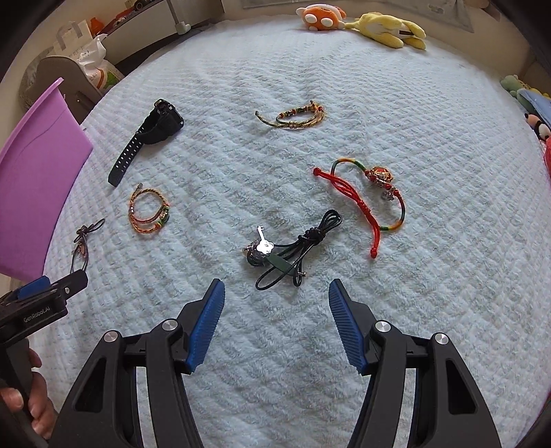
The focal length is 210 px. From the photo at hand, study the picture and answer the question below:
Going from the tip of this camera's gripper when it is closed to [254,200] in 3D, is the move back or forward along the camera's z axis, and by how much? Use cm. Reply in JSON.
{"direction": "forward", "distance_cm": 4.3}

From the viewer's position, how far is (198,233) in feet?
0.549

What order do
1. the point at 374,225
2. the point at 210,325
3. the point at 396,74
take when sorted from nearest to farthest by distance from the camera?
the point at 210,325 → the point at 374,225 → the point at 396,74

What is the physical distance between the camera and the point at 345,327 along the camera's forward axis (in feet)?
0.289

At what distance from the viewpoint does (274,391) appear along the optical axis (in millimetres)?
115

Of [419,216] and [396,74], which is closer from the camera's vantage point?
[419,216]

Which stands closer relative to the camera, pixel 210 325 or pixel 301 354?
pixel 210 325

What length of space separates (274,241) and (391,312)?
3.93 inches

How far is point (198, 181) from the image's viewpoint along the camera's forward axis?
0.191 meters

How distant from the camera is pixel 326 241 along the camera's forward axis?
0.151 m

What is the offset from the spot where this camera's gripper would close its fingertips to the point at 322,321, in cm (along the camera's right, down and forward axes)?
(3.0, 2.1, 0.2)

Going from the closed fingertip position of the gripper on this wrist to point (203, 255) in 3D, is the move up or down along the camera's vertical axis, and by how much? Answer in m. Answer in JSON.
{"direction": "up", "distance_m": 0.020}

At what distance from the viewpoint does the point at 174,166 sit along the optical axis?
0.683ft

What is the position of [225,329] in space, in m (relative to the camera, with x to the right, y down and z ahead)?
(-0.036, 0.066, 0.135)

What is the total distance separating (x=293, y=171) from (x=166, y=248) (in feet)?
0.424

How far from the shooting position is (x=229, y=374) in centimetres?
12.2

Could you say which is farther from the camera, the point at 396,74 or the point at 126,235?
the point at 396,74

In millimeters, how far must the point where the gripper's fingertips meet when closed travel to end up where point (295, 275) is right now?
18

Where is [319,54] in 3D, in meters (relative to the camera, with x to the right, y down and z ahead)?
(0.084, -0.350, 0.295)

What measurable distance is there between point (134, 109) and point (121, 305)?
385 millimetres

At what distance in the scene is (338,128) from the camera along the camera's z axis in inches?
7.67

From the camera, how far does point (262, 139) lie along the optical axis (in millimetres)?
201

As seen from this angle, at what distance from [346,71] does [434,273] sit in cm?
32.4

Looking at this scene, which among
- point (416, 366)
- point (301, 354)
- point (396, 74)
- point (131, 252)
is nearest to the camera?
point (416, 366)

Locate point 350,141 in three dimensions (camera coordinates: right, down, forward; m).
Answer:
(0.072, -0.092, 0.186)

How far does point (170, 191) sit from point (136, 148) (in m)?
0.127

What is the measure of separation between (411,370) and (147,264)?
0.231 meters
